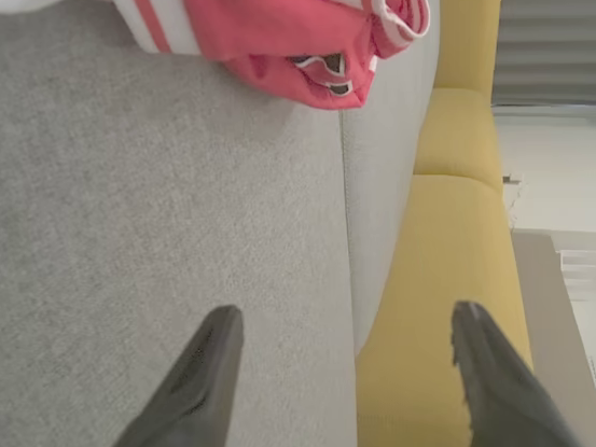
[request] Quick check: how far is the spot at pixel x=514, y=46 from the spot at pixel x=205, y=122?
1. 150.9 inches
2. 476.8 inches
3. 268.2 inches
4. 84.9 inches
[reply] 1.
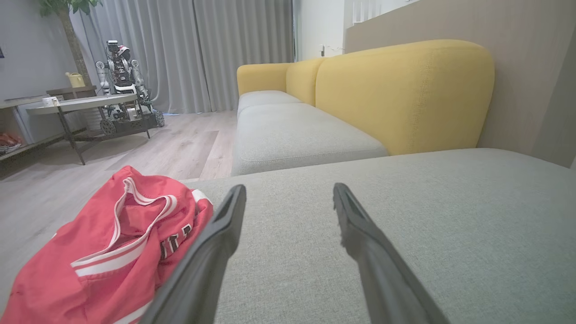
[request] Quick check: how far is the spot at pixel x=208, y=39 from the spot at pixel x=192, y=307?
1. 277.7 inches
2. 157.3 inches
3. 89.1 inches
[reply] 2.
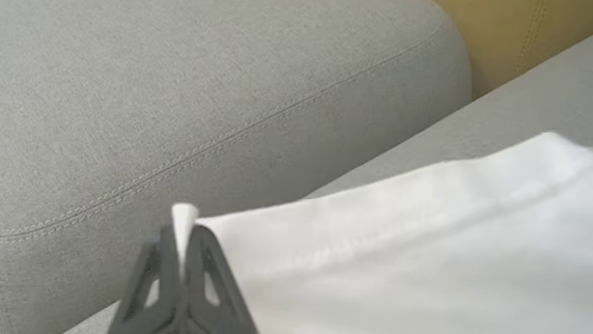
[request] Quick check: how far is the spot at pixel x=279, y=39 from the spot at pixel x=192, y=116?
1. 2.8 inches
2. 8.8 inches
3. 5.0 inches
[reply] 3.
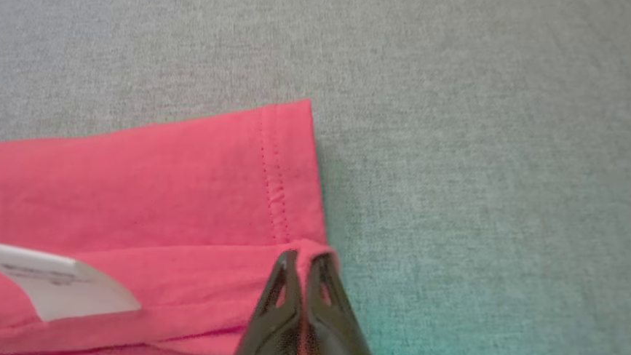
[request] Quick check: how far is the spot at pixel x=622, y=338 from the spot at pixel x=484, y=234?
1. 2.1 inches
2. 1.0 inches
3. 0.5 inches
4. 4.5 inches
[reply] 1.
